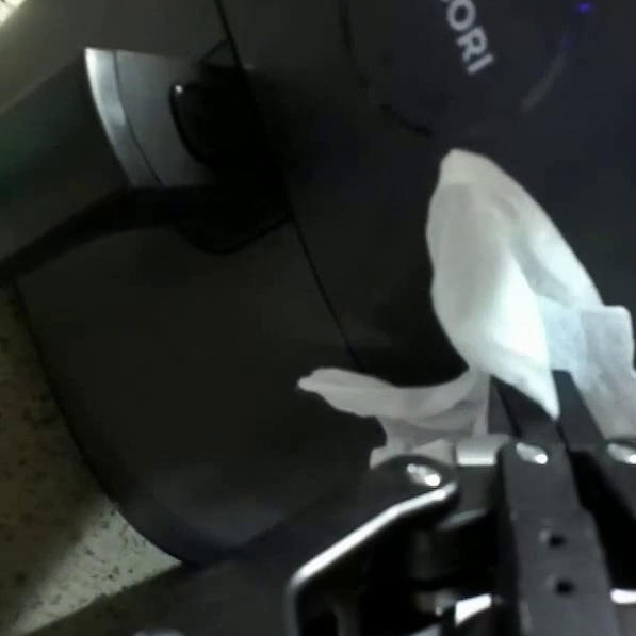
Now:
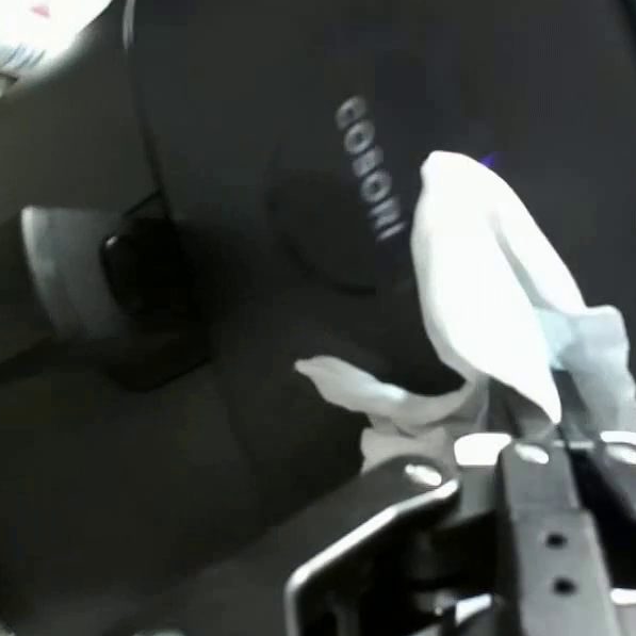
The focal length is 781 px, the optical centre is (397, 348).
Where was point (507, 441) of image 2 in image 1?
moved
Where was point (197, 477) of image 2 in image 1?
[279, 340]
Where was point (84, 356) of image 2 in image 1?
[159, 209]
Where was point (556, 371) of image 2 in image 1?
moved
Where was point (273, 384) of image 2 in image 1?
[353, 239]
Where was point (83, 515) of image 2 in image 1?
[170, 380]
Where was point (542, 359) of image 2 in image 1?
moved
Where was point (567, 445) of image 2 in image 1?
moved
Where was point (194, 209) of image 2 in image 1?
[265, 52]
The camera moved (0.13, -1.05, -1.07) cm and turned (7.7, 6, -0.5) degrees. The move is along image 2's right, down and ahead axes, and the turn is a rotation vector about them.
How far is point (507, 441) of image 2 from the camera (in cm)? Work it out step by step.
Same point in image 1: it moved, so can't triangulate
Depth ~ 13.2 cm
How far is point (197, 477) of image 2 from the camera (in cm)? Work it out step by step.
Same point in image 1: (279, 340)
Lens distortion: small
Without the rotation = (279, 340) rotated by (-7.7, -6, 0.5) degrees = (192, 445)
Parallax in y = 445 - 477 = -32 px
Pixels from centre = 445 - 348 = 97 px
Depth = (focal length * move down - pixels from centre * move ahead) / parallax = (781 * (-1.05) - 97 * (-1.07)) / (-32) = (-820.05 - (-103.79)) / (-32) = -716.26 / (-32) = 22.4 cm
